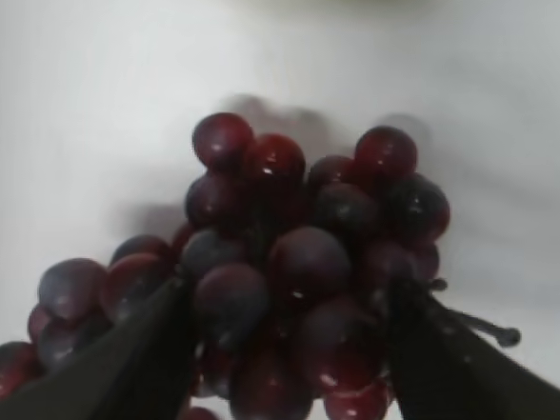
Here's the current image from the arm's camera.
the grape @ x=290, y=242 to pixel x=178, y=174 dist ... 6.5 cm.
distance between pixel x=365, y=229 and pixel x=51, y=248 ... 12.0 cm.
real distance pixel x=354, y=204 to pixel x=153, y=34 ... 8.7 cm.
